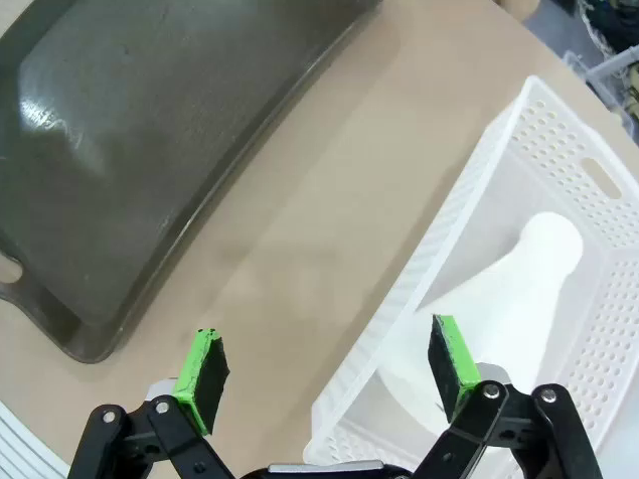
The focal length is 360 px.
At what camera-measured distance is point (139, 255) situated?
233 millimetres

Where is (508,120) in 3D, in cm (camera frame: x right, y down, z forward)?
(12.1, -7.7, 20.4)

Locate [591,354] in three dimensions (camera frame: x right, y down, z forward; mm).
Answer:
(241, 100, 248)

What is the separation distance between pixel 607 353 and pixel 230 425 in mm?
312

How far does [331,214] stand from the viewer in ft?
0.838

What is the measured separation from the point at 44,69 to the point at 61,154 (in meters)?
0.095

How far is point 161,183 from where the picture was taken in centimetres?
23.9

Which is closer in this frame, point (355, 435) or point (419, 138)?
point (355, 435)

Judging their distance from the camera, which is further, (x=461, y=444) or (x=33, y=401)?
(x=33, y=401)

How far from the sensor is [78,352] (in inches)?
8.38

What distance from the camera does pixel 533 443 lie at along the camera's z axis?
0.255 feet

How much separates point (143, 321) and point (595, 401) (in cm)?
35.6

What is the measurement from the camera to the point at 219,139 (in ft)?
0.811

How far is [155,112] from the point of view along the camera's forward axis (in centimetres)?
24.3

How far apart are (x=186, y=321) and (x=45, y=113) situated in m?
0.213

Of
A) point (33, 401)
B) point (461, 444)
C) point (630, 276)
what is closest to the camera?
point (461, 444)

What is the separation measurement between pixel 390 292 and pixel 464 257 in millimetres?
70

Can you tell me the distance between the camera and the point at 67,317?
220mm

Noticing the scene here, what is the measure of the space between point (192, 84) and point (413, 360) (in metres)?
0.253

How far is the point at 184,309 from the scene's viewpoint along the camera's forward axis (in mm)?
236

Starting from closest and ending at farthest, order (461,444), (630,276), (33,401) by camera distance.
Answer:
(461,444) < (33,401) < (630,276)

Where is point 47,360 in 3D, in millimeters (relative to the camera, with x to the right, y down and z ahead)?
(-212, 93, 217)

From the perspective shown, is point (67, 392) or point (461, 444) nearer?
point (461, 444)
